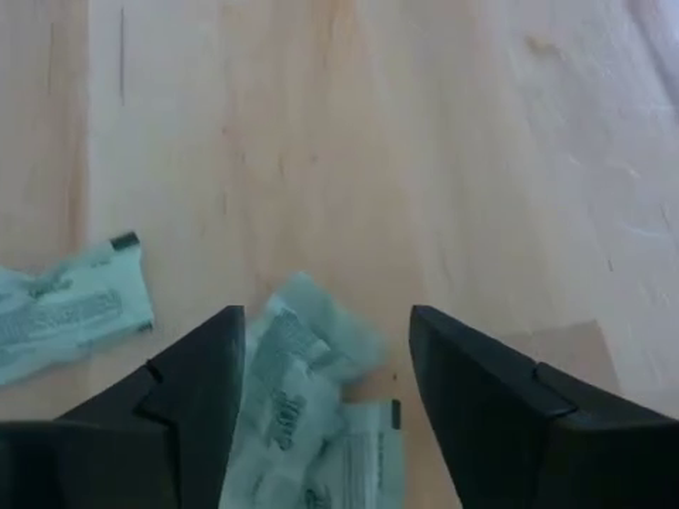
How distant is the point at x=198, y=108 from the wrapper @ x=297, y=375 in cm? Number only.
8.5
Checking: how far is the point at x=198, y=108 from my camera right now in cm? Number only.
13.8
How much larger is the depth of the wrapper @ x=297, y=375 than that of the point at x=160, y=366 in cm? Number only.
4.3
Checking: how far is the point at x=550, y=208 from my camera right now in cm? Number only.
13.5
